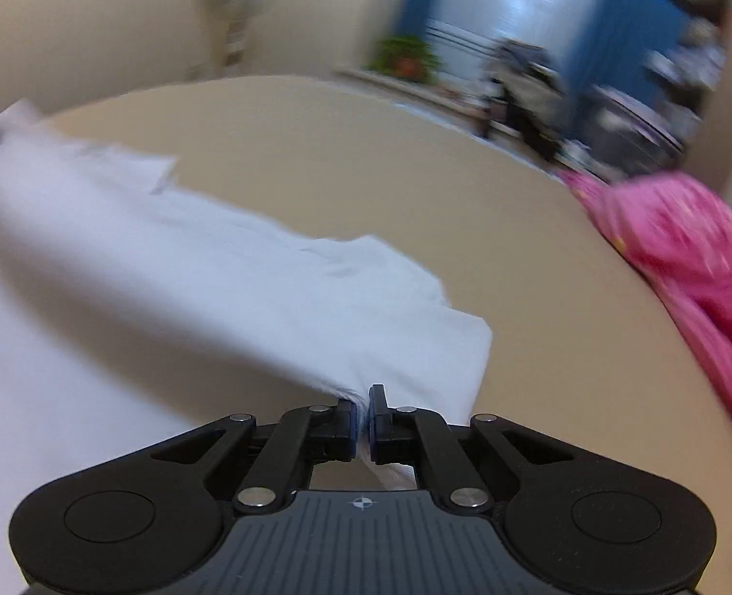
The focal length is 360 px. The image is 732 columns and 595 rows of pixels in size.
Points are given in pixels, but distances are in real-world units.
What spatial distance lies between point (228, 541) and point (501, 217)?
0.562 metres

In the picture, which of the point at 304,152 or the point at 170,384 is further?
the point at 304,152

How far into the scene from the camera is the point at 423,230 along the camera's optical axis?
39.4cm

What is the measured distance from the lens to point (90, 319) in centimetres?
15.7

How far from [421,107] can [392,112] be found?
888mm

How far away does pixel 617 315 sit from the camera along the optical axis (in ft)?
1.381

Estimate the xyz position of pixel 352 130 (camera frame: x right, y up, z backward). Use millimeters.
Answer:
(-27, 323, -650)

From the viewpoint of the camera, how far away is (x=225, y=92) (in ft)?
2.240

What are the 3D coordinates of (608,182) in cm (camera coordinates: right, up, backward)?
(127.0, 61.4, -151.8)

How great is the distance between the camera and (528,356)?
280 mm

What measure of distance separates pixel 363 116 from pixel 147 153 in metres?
0.566

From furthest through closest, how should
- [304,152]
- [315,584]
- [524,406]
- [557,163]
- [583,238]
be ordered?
[557,163], [583,238], [304,152], [524,406], [315,584]

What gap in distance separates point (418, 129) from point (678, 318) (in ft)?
2.523

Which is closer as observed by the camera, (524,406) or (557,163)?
(524,406)

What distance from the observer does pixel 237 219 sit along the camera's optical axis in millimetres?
256

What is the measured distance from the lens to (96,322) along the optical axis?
0.157m

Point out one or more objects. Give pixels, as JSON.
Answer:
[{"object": "pink blanket", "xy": [680, 244]}, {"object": "shirt", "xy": [174, 273]}]

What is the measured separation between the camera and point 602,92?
5.016 ft
